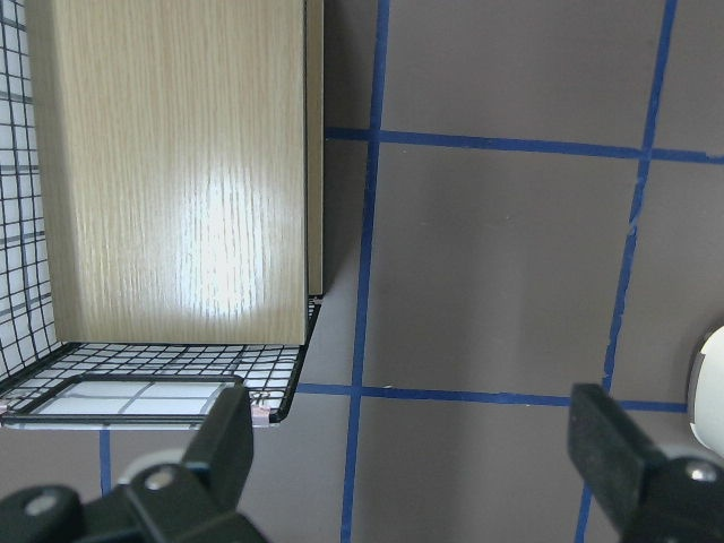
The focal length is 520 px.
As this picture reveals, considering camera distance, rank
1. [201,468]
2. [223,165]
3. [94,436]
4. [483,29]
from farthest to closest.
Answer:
[94,436]
[483,29]
[223,165]
[201,468]

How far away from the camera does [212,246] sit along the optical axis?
39.5cm

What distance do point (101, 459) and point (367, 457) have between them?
0.255 meters

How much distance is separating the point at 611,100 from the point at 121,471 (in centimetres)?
57.3

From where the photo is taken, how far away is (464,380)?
498 mm

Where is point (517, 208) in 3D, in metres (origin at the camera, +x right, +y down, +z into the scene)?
(0.137, -0.056, 0.478)

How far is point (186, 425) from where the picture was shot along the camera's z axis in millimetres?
312

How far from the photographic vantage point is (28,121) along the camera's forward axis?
39.9 cm

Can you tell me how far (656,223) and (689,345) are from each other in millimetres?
122

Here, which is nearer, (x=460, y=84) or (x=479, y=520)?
(x=460, y=84)

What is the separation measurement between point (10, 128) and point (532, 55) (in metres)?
0.425

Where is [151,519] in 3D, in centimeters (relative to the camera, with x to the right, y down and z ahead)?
(-3.7, 4.3, 8.9)

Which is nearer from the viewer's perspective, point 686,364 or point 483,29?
point 483,29

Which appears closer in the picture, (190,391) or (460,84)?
(190,391)

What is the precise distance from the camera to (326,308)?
484 mm

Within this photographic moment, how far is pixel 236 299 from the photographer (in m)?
0.406

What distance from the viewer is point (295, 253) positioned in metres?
0.408

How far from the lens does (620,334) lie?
1.619 ft

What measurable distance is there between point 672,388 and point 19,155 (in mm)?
601

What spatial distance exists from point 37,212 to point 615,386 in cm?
52.8

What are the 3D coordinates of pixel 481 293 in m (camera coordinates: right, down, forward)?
(0.107, 0.021, 0.487)

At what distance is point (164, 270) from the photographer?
39.4 centimetres

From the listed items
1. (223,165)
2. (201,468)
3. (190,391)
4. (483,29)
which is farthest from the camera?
(483,29)
